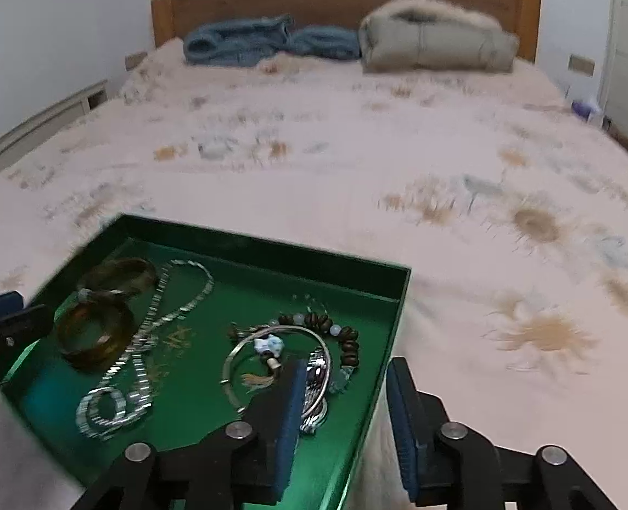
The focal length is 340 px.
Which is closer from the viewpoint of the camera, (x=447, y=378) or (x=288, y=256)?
(x=447, y=378)

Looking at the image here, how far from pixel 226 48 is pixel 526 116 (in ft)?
3.39

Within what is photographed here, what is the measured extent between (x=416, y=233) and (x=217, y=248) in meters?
0.18

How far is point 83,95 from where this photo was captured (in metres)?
1.45

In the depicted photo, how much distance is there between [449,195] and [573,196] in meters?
0.20

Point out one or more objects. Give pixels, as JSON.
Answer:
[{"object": "tray wall", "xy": [387, 336]}]

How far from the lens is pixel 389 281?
0.24 meters

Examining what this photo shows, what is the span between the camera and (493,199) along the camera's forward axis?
0.34m

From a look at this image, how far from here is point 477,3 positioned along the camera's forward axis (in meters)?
1.06

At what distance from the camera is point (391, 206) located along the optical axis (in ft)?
1.12

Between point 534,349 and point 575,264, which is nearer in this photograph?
point 534,349

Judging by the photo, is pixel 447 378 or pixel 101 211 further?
pixel 101 211

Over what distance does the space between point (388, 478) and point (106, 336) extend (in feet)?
0.71

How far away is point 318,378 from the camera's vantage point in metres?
0.19

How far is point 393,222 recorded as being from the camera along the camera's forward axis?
31.9 centimetres

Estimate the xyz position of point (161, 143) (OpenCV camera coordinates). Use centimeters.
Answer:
(-30.1, -22.0, 59.2)

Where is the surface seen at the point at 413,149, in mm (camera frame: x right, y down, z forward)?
(142, -157, 465)

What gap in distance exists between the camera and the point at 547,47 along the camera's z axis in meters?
1.13
